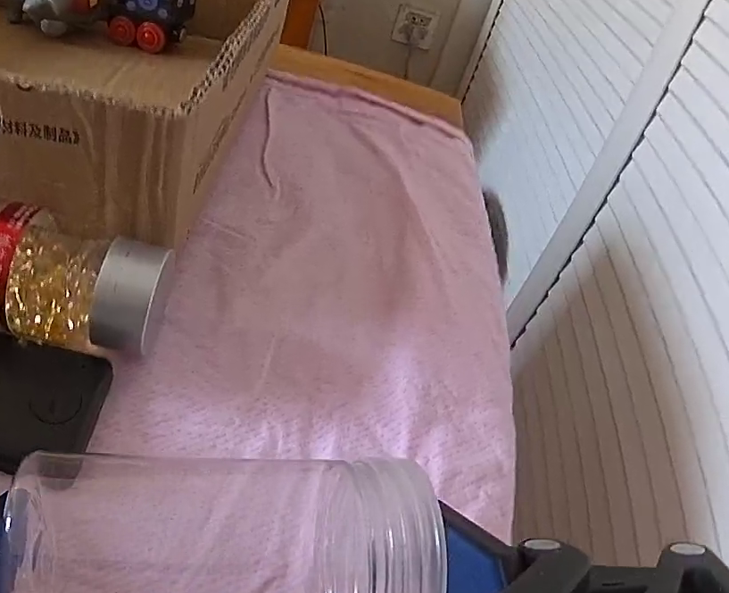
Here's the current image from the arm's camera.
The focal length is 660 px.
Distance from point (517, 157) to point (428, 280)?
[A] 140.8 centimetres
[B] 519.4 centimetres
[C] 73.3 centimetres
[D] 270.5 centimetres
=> [C] 73.3 centimetres
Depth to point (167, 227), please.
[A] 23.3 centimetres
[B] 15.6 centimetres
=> [A] 23.3 centimetres
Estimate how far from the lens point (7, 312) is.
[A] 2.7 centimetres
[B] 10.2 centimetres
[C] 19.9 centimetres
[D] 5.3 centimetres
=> [C] 19.9 centimetres
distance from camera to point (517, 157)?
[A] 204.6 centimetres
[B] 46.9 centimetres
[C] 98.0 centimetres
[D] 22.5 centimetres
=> [C] 98.0 centimetres
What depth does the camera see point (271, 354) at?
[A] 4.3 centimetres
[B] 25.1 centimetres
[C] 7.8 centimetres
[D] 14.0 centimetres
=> [B] 25.1 centimetres
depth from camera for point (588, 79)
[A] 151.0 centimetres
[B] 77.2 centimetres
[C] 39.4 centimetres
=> [B] 77.2 centimetres
